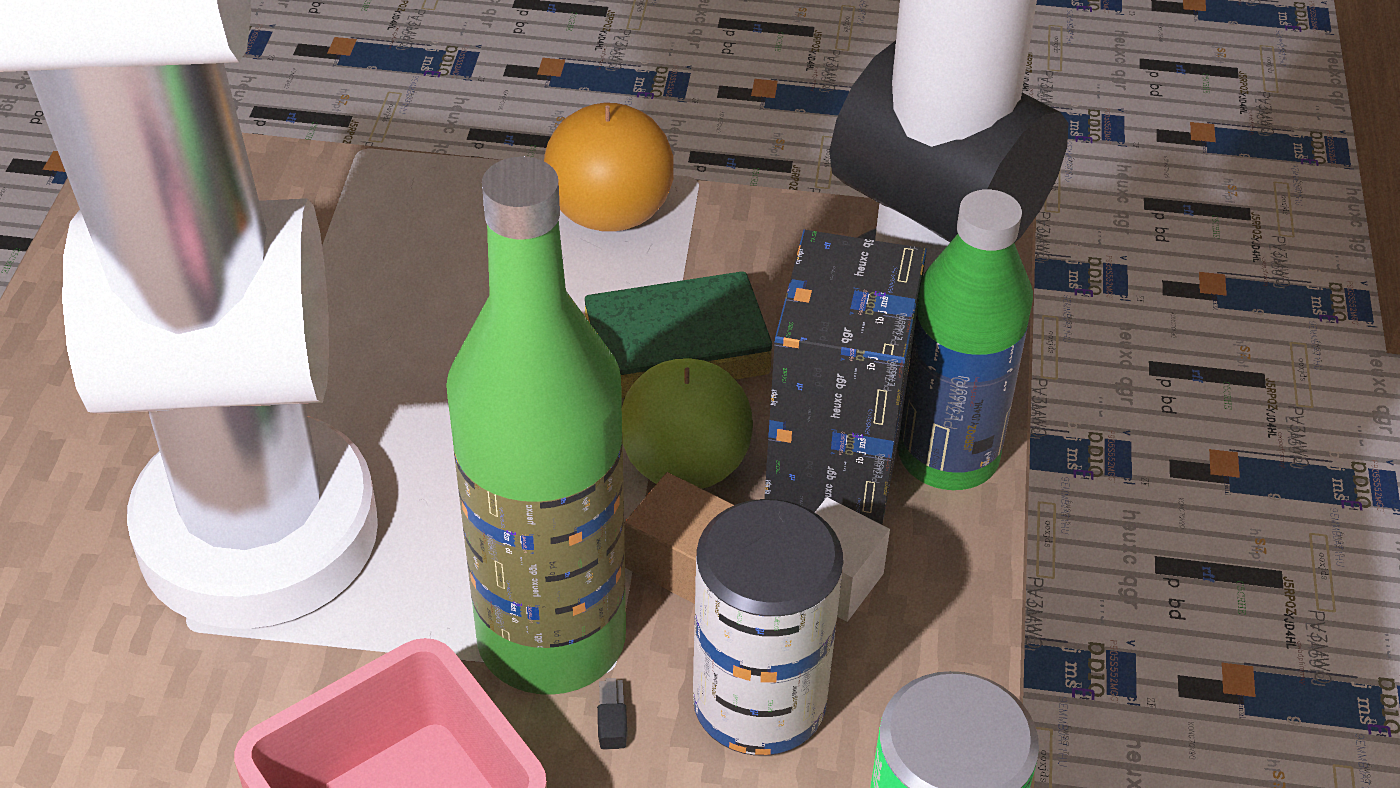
Q: Guess how far the bottle at (538, 454) is from the lens.
A: 80.7 centimeters
Q: Can you estimate how far the bottle at (538, 454) is from the plug at (612, 715)?
A: 17.3 centimeters
Q: If you measured straight from the sponge at (683, 326) to pixel (58, 45) with a ruler, what would you get?
A: 47.1 centimeters
Q: Check whether the distance from the camera to the can at (765, 625) exceeds 30 centimeters.
A: Yes
Q: Depth reading at the plug at (612, 715)?
A: 91.9 centimeters
Q: In terms of distance from the camera, does the sponge at (683, 326) exceed pixel (1050, 73)?
A: No
Q: How far is pixel (588, 510) from me, looking through this camera?
A: 84.8 centimeters
